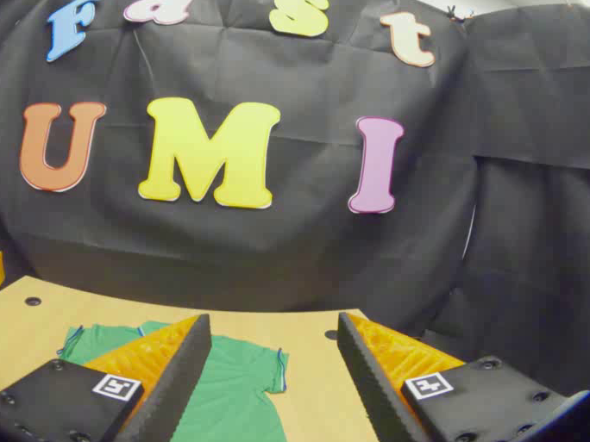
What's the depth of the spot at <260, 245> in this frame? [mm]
731 mm
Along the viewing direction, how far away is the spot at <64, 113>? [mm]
481 mm
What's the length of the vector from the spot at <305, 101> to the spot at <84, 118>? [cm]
59.5 cm
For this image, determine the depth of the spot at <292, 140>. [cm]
66.8 cm
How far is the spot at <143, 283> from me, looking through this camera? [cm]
68.3 cm
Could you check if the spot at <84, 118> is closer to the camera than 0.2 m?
no
